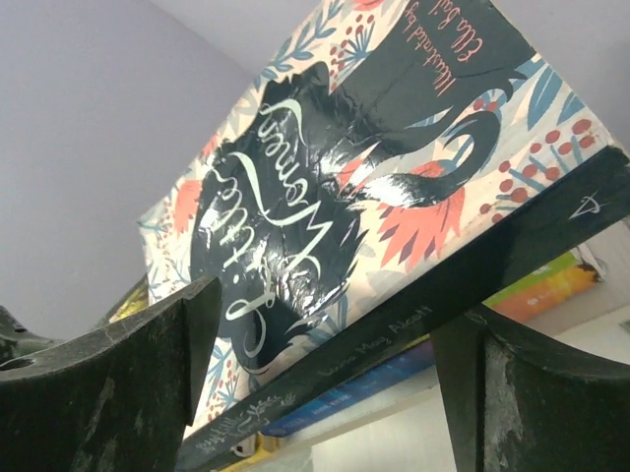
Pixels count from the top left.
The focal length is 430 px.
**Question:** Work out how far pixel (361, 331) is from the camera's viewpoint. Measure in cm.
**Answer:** Roughly 11.0 centimetres.

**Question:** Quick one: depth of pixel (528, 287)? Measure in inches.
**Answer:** Its depth is about 6.6 inches.

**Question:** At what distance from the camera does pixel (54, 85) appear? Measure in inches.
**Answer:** Estimated at 23.8 inches.

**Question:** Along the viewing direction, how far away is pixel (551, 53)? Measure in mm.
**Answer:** It's 365 millimetres away.

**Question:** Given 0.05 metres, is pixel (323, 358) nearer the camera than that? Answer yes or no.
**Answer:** no

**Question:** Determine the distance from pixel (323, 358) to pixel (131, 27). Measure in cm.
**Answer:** My estimate is 67.9 centimetres.

